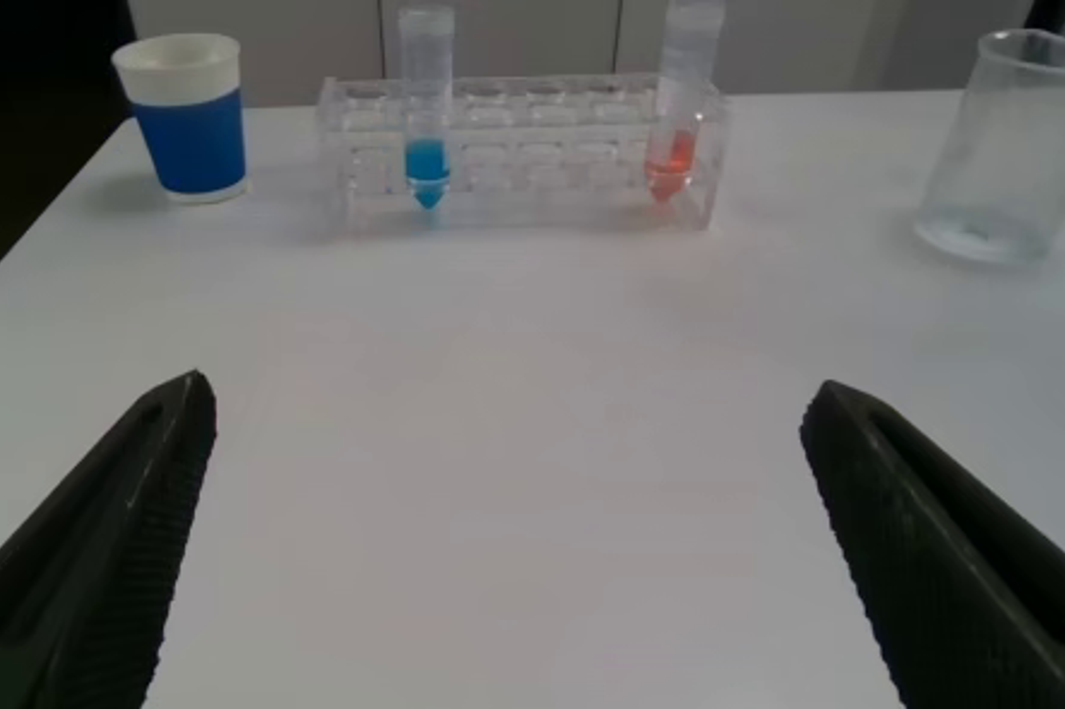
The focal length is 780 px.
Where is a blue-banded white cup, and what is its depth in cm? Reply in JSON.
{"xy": [179, 70], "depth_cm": 45.9}
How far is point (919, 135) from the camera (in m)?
0.59
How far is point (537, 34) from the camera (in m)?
1.29
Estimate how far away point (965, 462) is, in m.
0.32
